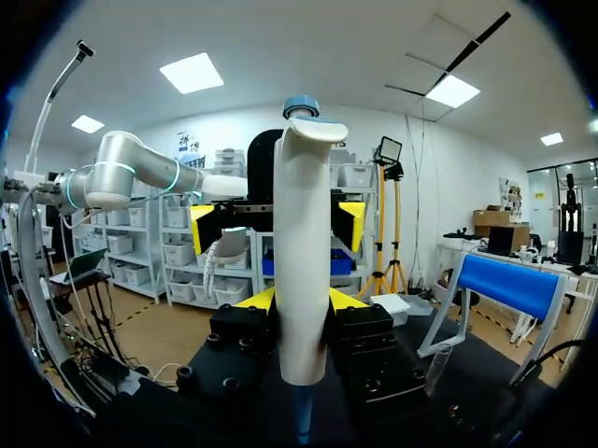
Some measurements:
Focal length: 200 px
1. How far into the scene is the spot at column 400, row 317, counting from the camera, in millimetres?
510
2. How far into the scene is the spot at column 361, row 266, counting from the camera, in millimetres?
1972
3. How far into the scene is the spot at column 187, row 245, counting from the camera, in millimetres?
1939
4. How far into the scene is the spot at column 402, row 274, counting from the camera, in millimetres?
1961
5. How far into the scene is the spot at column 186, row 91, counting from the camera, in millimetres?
1694
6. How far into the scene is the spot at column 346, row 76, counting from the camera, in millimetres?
1731
